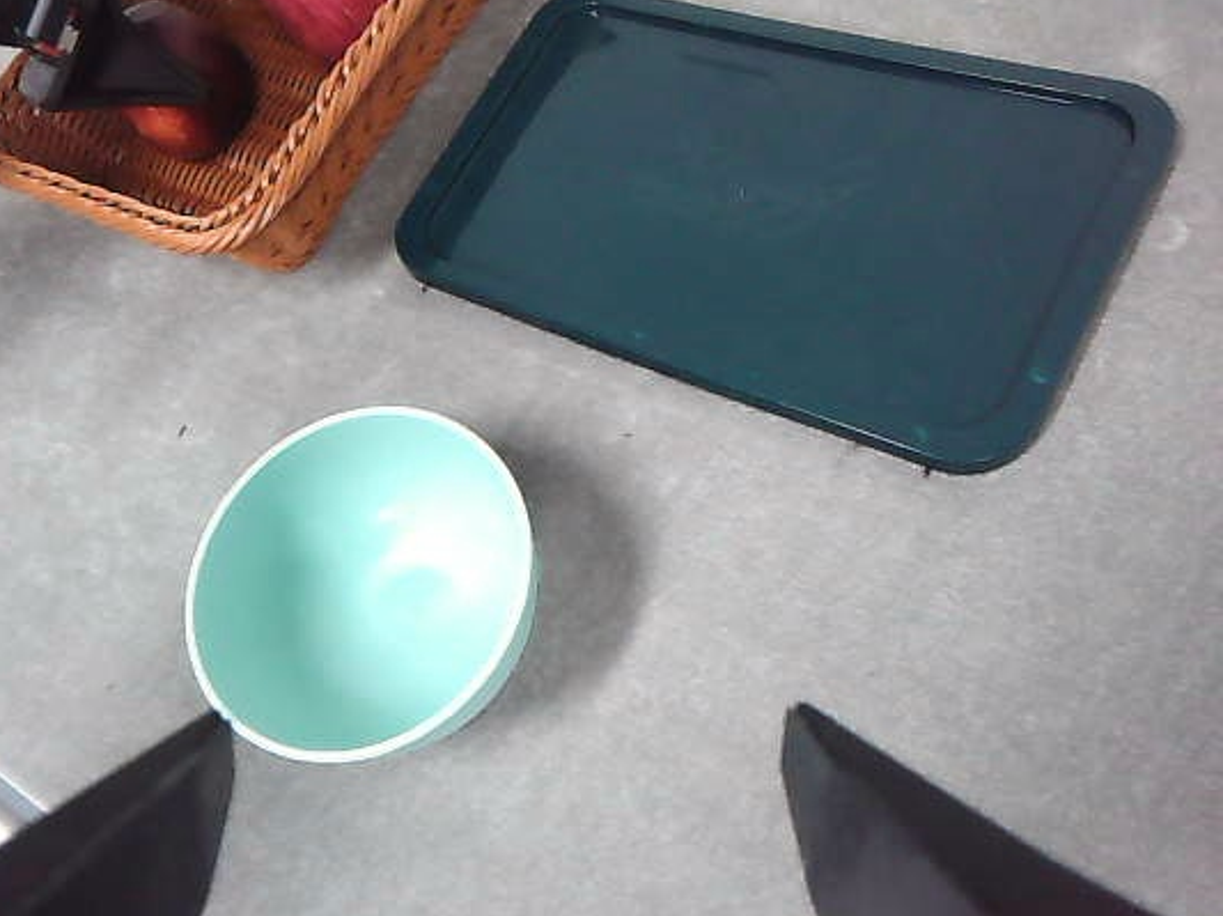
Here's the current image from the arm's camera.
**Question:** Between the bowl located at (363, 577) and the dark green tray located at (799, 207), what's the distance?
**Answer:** approximately 8.5 in

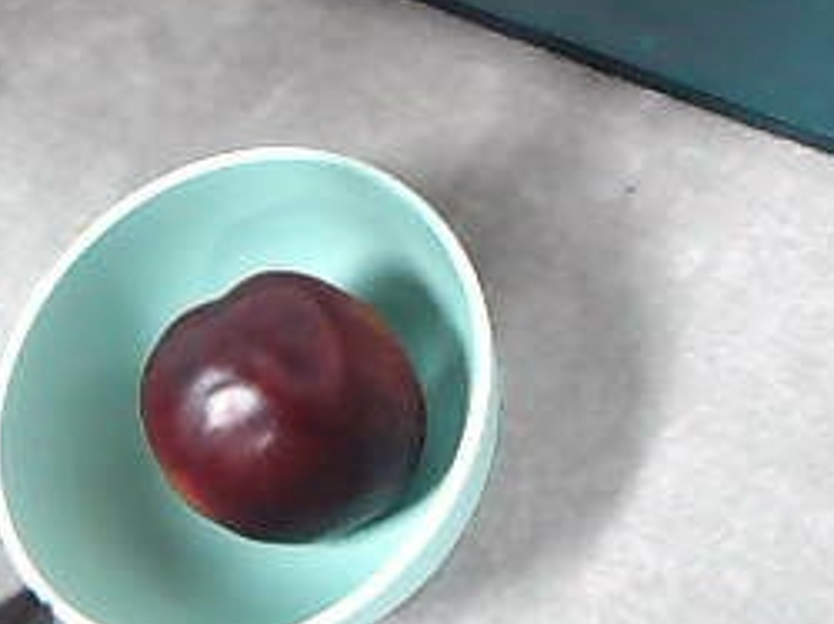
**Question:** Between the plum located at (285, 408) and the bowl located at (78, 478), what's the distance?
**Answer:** approximately 2.5 in

